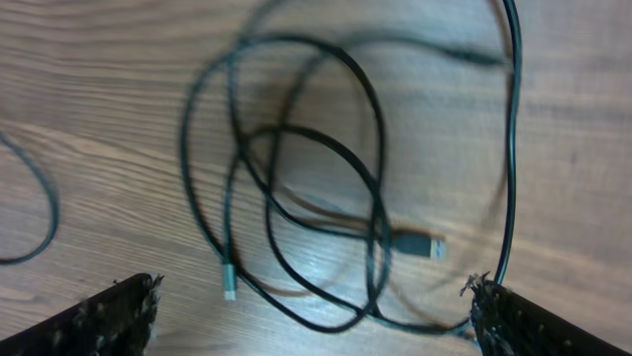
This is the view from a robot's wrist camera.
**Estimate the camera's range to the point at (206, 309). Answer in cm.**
27.9 centimetres

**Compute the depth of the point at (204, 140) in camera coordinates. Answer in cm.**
22.9 centimetres

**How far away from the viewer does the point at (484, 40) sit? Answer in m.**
0.189 metres

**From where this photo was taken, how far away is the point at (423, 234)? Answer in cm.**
23.3 centimetres

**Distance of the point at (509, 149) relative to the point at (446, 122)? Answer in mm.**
44 millimetres

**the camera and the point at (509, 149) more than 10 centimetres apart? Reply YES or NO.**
YES

